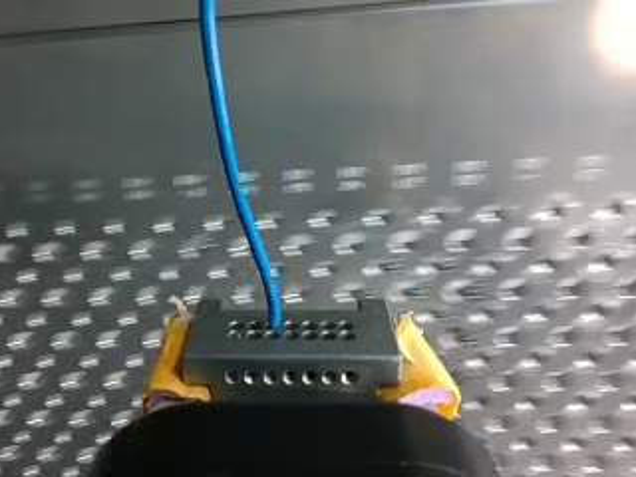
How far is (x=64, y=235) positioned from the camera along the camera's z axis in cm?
23.0

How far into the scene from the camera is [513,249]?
8.75 inches

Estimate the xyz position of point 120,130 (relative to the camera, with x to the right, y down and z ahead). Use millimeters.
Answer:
(-72, -39, 215)

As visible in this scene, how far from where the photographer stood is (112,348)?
247 millimetres

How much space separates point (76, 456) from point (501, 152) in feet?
0.738

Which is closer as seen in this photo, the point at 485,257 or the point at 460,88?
the point at 460,88

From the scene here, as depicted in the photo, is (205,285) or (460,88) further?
(205,285)

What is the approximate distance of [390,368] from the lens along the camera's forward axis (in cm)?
11.1

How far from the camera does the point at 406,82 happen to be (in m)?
0.204

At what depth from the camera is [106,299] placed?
9.41 inches

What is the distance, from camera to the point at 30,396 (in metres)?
0.259

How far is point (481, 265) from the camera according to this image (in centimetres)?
22.5

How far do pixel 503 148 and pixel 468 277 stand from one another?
1.93 inches

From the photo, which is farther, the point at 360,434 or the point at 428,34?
the point at 428,34

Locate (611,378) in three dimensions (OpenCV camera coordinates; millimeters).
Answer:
(113, 54, 238)

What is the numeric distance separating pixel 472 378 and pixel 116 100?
0.172 metres

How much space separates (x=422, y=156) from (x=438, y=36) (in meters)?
0.039
